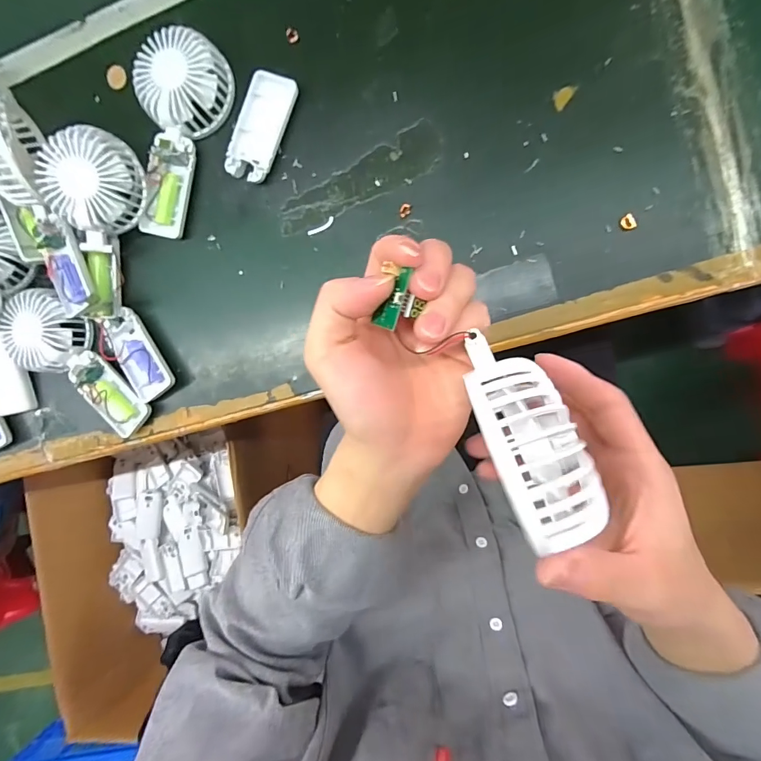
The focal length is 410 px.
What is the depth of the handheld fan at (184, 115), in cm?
38.7
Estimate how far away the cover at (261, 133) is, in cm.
38.7
